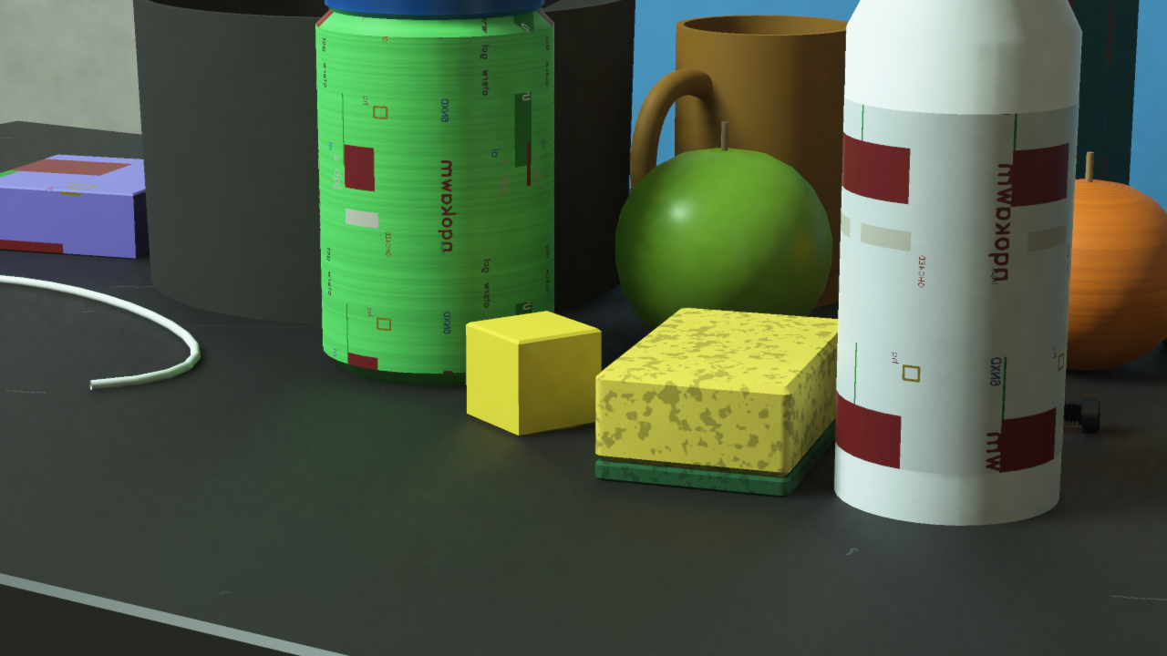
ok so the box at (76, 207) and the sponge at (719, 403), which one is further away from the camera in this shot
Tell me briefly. The box is further away.
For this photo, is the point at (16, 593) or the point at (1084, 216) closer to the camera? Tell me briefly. The point at (16, 593) is in front.
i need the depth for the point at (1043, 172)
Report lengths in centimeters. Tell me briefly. The point at (1043, 172) sits about 68.3 centimetres away.
